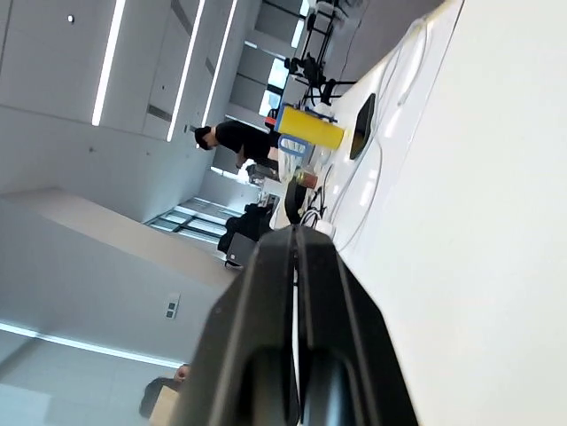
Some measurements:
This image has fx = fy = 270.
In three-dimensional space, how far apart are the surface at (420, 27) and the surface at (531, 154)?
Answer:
41.7cm
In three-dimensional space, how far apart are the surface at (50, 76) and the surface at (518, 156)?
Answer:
322.9cm
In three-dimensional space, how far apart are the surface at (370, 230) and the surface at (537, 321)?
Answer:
28.7cm
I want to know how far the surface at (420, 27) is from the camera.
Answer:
49.4cm
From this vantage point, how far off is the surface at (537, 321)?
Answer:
17.6cm
